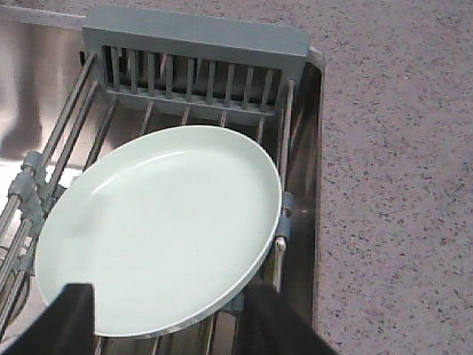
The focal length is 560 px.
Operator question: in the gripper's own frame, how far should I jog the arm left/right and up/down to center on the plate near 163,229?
4 mm left, 98 mm down

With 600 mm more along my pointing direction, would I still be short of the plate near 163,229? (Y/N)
N

